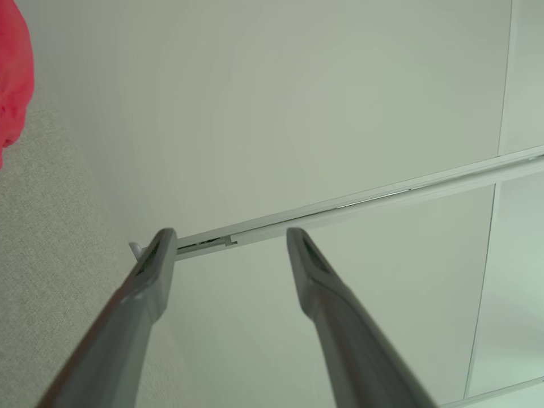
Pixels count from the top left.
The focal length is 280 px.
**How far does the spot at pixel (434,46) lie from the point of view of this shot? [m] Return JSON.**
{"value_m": 0.673}

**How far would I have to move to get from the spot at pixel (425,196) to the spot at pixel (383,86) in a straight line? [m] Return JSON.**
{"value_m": 0.328}

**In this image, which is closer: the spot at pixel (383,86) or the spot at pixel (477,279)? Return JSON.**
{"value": "spot at pixel (383,86)"}

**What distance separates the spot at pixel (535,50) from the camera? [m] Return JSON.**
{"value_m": 0.712}

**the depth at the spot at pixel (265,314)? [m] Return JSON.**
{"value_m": 0.877}

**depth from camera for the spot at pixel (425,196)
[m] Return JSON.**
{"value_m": 0.814}

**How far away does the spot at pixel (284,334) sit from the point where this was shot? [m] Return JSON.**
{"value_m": 0.921}

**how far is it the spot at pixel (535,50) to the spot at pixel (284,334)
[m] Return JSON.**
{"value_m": 1.022}

